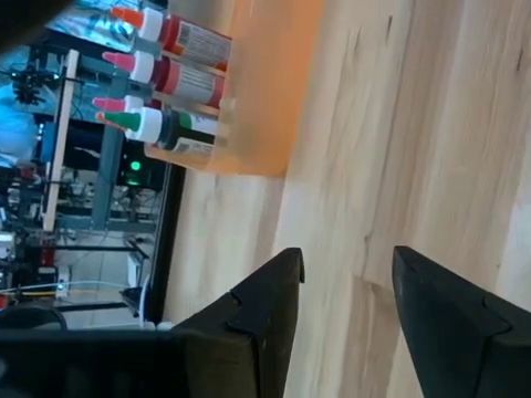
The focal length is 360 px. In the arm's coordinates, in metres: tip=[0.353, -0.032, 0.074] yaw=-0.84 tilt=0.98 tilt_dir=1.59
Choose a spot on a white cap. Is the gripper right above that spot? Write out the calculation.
White cap: at (144, 61)
Going straight down, the gripper lands at: (476, 270)
Error right in the picture ≈ -0.241 m
Error up in the picture ≈ 0.190 m
Picture right, in the arm's axes = (cos(yaw), sin(yaw)) = (cos(-0.84), sin(-0.84)) = (0.667, -0.745)
Picture up, in the arm's axes = (-sin(yaw), cos(yaw)) = (0.745, 0.667)
Move = error right × picture right + error up × picture up = -0.241 × (0.667, -0.745) + 0.190 × (0.745, 0.667) = (-0.019, 0.306) m
New position = tip + move = (0.353, -0.032) + (-0.019, 0.306) = (0.334, 0.274) m
Distance to move = √((-0.019)² + 0.306²) = 0.307 m
Lined up (within 0.02 m)? 0.307 ≥ 0.02, so no
